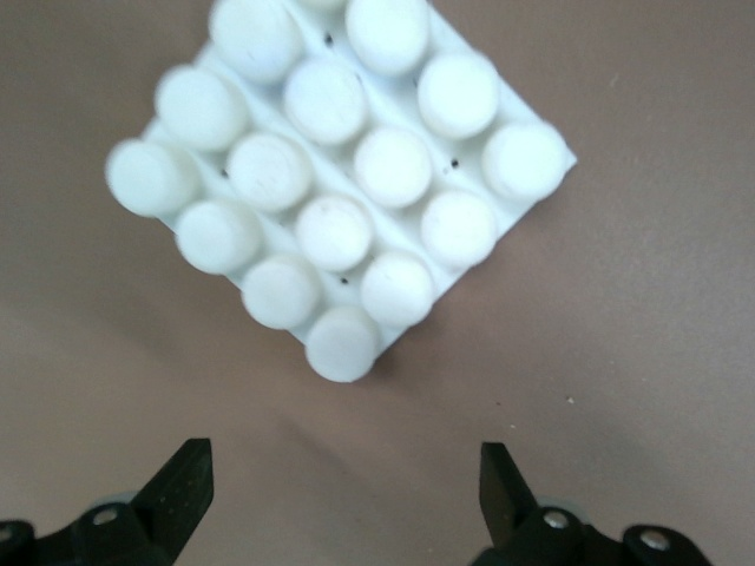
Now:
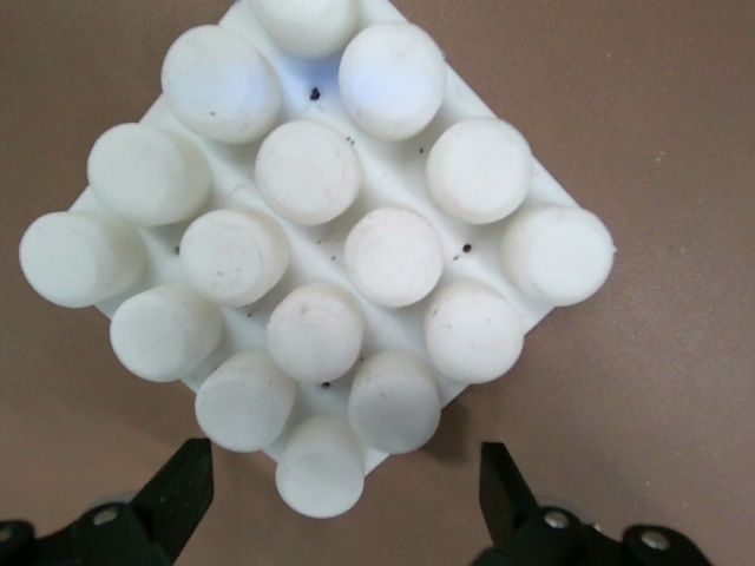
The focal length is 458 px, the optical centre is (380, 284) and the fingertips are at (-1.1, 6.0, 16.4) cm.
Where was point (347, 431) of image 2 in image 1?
[361, 315]
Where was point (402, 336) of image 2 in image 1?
[403, 237]
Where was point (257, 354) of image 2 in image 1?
[288, 254]
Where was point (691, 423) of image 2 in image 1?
[648, 310]
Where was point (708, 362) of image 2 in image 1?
[660, 256]
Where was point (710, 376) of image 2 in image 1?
[663, 269]
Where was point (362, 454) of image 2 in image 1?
[374, 333]
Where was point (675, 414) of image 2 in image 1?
[634, 302]
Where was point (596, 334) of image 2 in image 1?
[564, 234]
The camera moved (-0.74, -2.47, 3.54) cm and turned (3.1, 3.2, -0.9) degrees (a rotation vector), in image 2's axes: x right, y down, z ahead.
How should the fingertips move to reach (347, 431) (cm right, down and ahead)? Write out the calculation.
In image 1: (361, 315)
Lens distortion: small
With the camera's turn undone = (361, 315) rotated by (-3.1, -3.2, 0.9) degrees = (334, 340)
Shift in y = 340 - 431 = -91 px
Pixels from centre = 340 - 284 = 56 px
Depth = (focal length * move down - pixels from centre * move ahead) / shift = (458 * (-2.47) - 56 * 3.54) / (-91) = (-1131.26 - 198.24) / (-91) = -1329.5 / (-91) = 14.6 cm
Right of the camera = (x - centre x) * depth / focal length = (347 - 380) * 14.6 / 458 = -1.1 cm
Down from the camera = (y - centre y) * depth / focal length = (431 - 284) * 14.6 / 458 = 4.7 cm
From the fingertips = (right, down, depth) - fingertips = (-1.1, 4.7, 14.6) - (-1.1, 6.0, 16.4) = (0.0, -1.3, -1.8) cm
If I closed now, would that point be between the fingertips? maybe
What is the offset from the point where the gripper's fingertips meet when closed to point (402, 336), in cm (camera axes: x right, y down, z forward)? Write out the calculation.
In image 1: (403, 237)
Lens distortion: small
With the camera's turn undone = (403, 237) rotated by (-3.1, -3.2, 0.9) degrees = (378, 262)
Shift in y = 262 - 336 = -74 px
Pixels from centre = 262 - 284 = -22 px
Depth = (focal length * move down - pixels from centre * move ahead) / shift = (458 * (-2.47) - (-22) * 3.54) / (-74) = (-1131.26 - (-77.88)) / (-74) = -1053.38 / (-74) = 14.2 cm
Right of the camera = (x - centre x) * depth / focal length = (402 - 380) * 14.2 / 458 = 0.7 cm
Down from the camera = (y - centre y) * depth / focal length = (336 - 284) * 14.2 / 458 = 1.6 cm
From the fingertips = (right, down, depth) - fingertips = (0.7, 1.6, 14.2) - (-1.1, 6.0, 16.4) = (1.8, -4.4, -2.2) cm
If I closed now, would that point be between the fingertips? no
